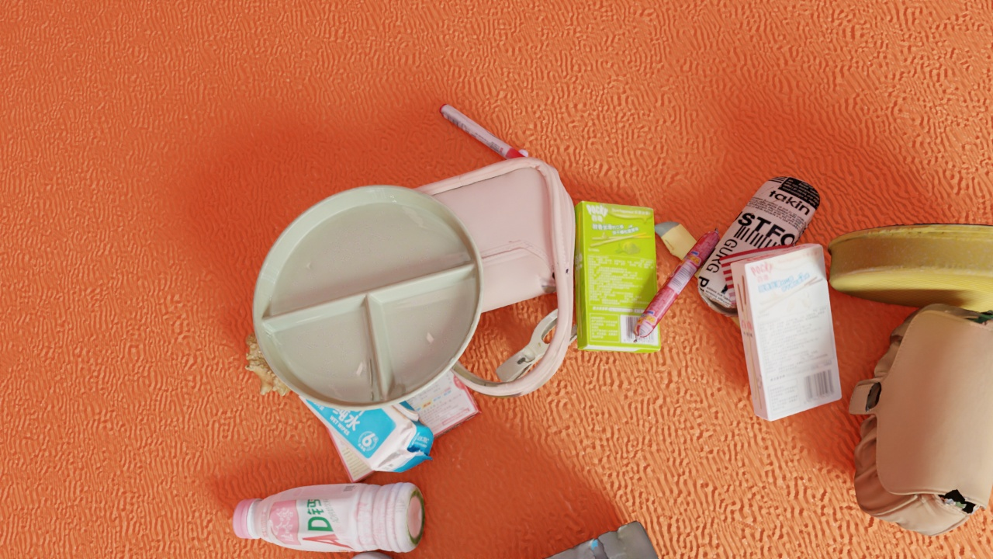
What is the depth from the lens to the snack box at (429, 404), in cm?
76.8
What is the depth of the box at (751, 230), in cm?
74.0
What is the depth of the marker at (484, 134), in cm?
82.1
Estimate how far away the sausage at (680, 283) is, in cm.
73.3
